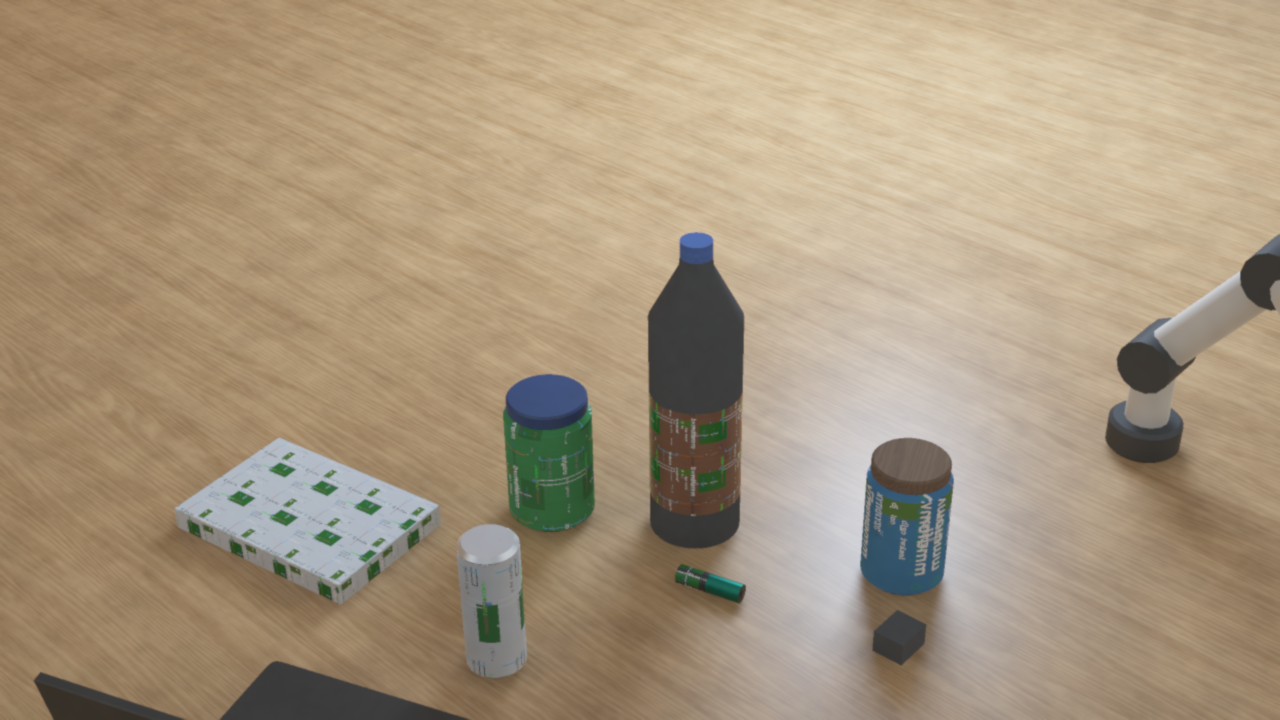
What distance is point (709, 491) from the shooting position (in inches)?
62.03

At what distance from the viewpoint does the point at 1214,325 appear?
5.273 feet

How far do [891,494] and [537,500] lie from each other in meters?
0.34

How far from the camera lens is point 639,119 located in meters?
2.47

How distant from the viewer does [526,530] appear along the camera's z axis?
1637mm

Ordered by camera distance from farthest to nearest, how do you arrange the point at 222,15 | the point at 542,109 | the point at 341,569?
the point at 222,15 → the point at 542,109 → the point at 341,569

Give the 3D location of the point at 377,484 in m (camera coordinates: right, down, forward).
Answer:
(-0.260, 0.123, 1.663)

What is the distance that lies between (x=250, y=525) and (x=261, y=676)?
7.99 inches

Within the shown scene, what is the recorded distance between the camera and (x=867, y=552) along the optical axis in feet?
5.06

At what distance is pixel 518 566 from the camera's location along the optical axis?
141.3 cm

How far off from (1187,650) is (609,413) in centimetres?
64.3

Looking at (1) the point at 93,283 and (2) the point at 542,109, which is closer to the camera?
(1) the point at 93,283

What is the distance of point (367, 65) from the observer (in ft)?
8.72

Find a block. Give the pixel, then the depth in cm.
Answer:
(899, 637), 146.5 cm

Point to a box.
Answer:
(309,519)

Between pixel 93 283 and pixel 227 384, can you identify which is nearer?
pixel 227 384

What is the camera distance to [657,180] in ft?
7.52

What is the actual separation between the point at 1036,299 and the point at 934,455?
1.835 ft

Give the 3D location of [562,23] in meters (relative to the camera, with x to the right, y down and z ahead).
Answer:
(-0.129, -0.562, 2.802)
